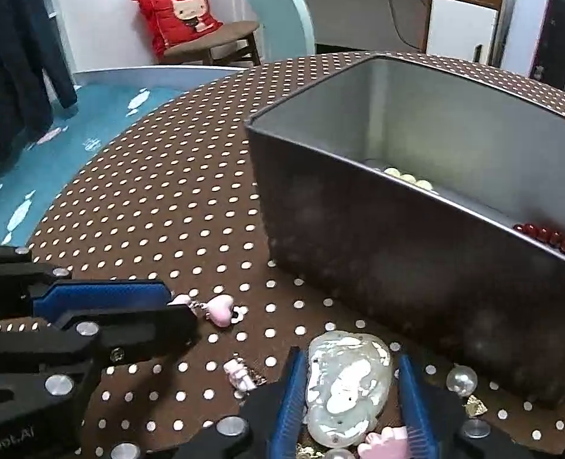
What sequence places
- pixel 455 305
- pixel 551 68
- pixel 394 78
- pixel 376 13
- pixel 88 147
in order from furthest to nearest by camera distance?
pixel 376 13
pixel 551 68
pixel 88 147
pixel 394 78
pixel 455 305

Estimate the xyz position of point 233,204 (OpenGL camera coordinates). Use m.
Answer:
(-0.027, 0.014, -0.197)

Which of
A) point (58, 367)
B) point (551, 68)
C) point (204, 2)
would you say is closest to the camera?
point (58, 367)

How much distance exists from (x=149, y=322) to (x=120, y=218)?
0.106m

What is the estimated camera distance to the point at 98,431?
0.115m

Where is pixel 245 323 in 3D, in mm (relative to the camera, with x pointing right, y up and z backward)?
(-16, -38, -144)

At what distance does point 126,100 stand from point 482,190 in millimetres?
1153

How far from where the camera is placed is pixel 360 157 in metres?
0.202

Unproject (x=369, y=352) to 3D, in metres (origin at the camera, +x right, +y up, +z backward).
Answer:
(0.030, -0.043, -0.118)

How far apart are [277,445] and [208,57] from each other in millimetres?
1721

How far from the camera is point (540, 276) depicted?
0.238 feet

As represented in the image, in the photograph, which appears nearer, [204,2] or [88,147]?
[88,147]

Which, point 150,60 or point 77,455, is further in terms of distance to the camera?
point 150,60

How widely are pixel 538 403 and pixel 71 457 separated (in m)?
0.188

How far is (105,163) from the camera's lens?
10.00 inches

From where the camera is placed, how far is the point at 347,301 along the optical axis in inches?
5.65

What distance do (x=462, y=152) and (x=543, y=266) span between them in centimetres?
11.1

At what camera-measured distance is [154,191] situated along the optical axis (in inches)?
8.51

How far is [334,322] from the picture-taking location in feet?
0.458

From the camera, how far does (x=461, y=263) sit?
0.296 feet

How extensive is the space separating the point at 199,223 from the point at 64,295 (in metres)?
0.087

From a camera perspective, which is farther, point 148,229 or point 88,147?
point 88,147

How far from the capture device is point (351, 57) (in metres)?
0.356
